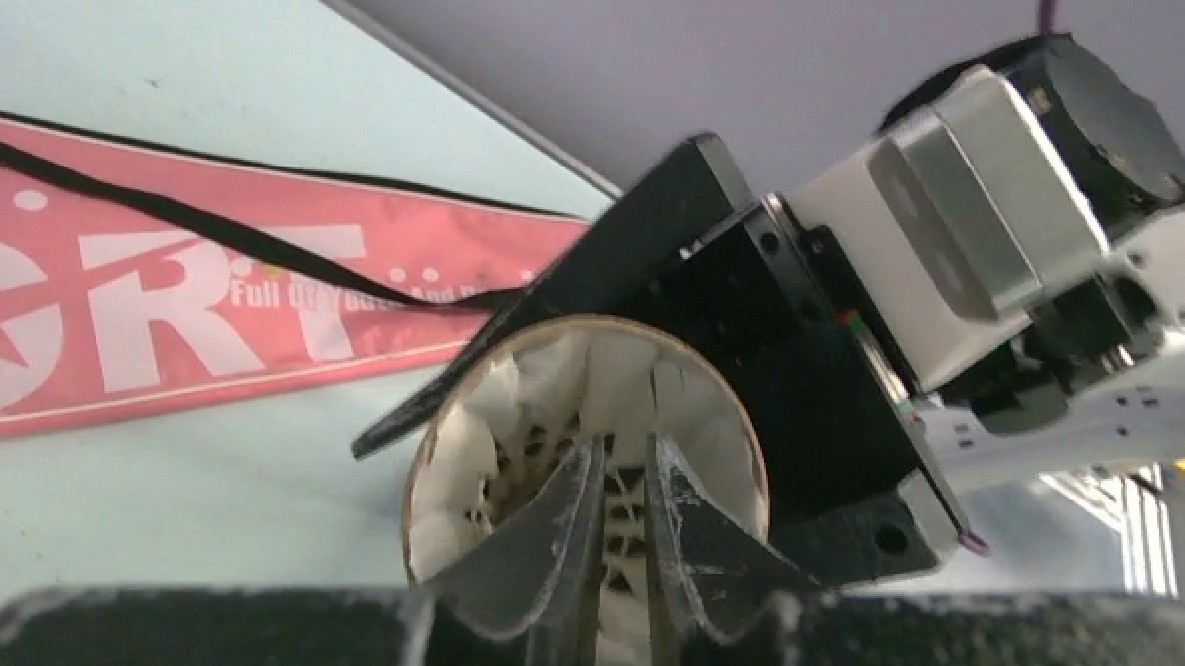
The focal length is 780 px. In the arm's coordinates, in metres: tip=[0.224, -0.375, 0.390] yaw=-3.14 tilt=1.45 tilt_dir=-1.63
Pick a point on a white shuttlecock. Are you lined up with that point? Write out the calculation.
White shuttlecock: at (571, 375)
Spot straight below the gripper: (619, 433)
Error right in the picture ≈ -0.012 m
Error up in the picture ≈ 0.008 m
Picture right, in the arm's axes = (cos(yaw), sin(yaw)) = (cos(-3.14), sin(-3.14)) = (-1.000, -0.002)
Picture up, in the arm's axes = (-sin(yaw), cos(yaw)) = (0.002, -1.000)
Move = error right * picture right + error up * picture up = -0.012 * (-1.000, -0.002) + 0.008 * (0.002, -1.000) = (0.012, -0.008) m
Target = tip + move = (0.224, -0.375) + (0.012, -0.008) = (0.236, -0.383) m
Length of the move = sqrt(0.012^2 + (-0.008)^2) = 0.014 m
Lined up (within 0.02 m)? 0.014 < 0.02, so yes
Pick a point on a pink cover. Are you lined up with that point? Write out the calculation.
Pink cover: at (118, 316)
Spot straight below the gripper: (619, 433)
Error right in the picture ≈ -0.160 m
Error up in the picture ≈ 0.193 m
Picture right, in the arm's axes = (cos(yaw), sin(yaw)) = (cos(-3.14), sin(-3.14)) = (-1.000, -0.002)
Picture up, in the arm's axes = (-sin(yaw), cos(yaw)) = (0.002, -1.000)
Move = error right * picture right + error up * picture up = -0.160 * (-1.000, -0.002) + 0.193 * (0.002, -1.000) = (0.160, -0.193) m
Target = tip + move = (0.224, -0.375) + (0.160, -0.193) = (0.384, -0.568) m
Length of the move = sqrt(0.160^2 + (-0.193)^2) = 0.251 m
Lined up (within 0.02 m)? 0.251 >= 0.02, so no
